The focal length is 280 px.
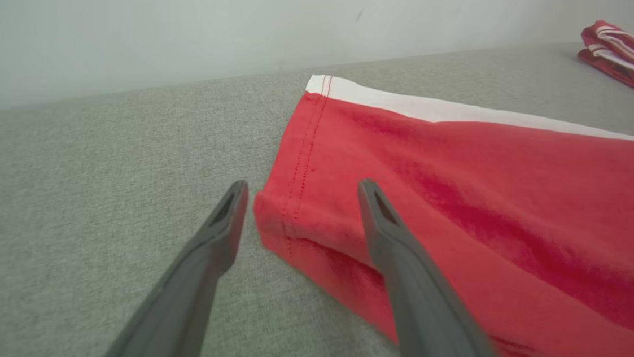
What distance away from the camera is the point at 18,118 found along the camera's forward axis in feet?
0.627

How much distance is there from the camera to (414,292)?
0.066 m

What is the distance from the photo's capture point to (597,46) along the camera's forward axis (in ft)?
1.093

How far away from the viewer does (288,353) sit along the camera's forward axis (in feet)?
0.351

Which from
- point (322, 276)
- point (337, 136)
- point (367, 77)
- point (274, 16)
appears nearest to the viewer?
point (322, 276)

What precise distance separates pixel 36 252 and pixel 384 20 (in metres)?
0.486

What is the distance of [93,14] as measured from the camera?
0.948ft

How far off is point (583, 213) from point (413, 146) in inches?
3.77

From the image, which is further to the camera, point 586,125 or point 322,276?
point 586,125

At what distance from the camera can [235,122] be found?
0.198m

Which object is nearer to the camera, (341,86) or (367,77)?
(341,86)

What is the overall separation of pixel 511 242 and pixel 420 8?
0.429 metres

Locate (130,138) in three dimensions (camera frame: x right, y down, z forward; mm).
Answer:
(-129, -28, 180)

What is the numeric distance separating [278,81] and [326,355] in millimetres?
214

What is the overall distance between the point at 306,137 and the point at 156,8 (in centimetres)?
29.1

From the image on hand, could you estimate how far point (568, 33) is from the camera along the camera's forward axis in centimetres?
59.5

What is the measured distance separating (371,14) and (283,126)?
322 millimetres

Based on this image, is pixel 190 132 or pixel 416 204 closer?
pixel 416 204

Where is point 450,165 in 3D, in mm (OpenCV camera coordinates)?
(81, -8, 170)

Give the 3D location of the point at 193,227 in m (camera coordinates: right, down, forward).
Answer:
(-0.064, 0.026, 0.137)

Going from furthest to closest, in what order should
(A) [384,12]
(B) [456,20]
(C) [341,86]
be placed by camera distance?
1. (B) [456,20]
2. (A) [384,12]
3. (C) [341,86]

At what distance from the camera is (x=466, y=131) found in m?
0.183

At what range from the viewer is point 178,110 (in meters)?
0.206
